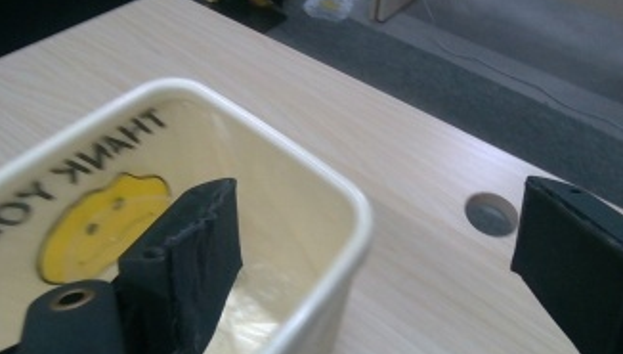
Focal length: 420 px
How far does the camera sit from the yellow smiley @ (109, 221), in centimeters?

Around 26.4 cm.

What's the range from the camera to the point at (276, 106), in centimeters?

The point at (276, 106) sits about 45.9 cm away.

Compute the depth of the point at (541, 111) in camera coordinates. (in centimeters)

I'd say 144.3 cm.

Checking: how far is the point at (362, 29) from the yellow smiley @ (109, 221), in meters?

1.647 m or so.

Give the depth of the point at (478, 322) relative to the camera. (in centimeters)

30.6 cm from the camera.

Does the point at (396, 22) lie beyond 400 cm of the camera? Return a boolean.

False

